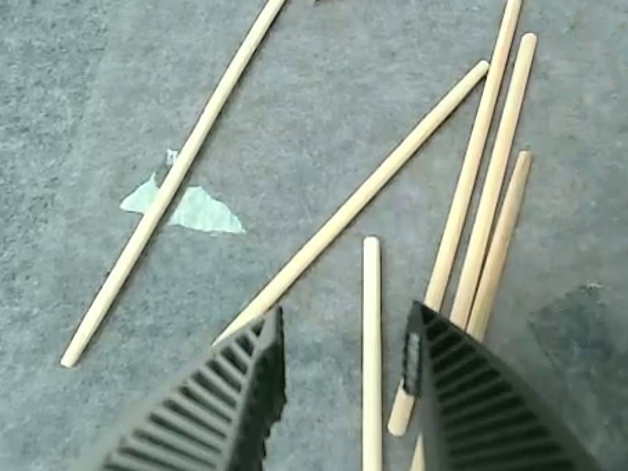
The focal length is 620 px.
What's the distance between the pale paper scrap at (192, 210) and the grey mat at (21, 58)? A rough figure will do. Say it as you would aloud. five inches
Give me the range from the camera to the spot at (206, 421). A rough figure will do. Say it as you would aloud. four inches
What's the as-the-crow-flies distance from the spot at (537, 15) to the spot at (215, 361)? A rough figure will do. Say it as you would aloud. eight inches
